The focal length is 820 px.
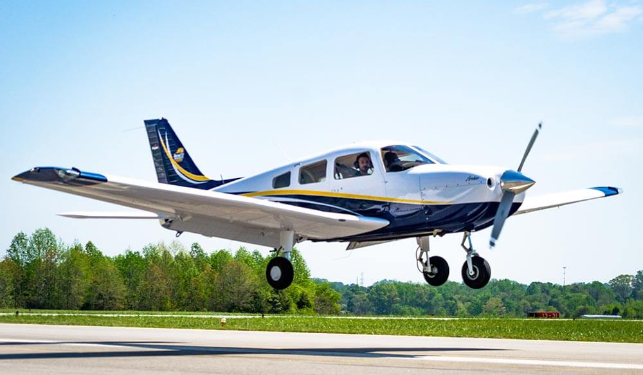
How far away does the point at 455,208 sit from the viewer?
19234mm

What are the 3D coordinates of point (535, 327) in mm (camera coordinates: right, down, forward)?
(8144, 5339, 31391)

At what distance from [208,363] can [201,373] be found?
1580 mm

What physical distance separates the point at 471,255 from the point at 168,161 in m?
12.7

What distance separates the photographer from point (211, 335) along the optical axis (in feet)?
73.5

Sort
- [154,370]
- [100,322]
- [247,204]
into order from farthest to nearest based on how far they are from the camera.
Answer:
[100,322] → [247,204] → [154,370]

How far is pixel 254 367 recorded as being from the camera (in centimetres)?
1190

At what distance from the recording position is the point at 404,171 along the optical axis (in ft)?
66.0

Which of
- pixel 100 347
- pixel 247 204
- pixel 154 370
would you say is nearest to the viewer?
pixel 154 370

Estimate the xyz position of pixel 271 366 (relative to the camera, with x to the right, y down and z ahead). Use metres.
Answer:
(-0.74, 2.62, 12.10)

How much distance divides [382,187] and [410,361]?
760cm

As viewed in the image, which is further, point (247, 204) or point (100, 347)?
point (247, 204)

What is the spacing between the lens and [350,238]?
22.1m

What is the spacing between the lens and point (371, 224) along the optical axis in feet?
67.1

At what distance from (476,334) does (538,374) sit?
13.8m

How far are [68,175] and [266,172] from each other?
8.69 metres

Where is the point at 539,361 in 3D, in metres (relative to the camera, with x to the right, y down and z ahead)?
(3.59, 2.86, 13.58)

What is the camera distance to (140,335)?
22.1m

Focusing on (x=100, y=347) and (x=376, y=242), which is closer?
(x=100, y=347)

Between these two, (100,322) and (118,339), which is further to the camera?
(100,322)

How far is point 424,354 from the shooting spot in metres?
15.5

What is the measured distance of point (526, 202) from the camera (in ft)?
76.1

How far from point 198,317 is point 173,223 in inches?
682
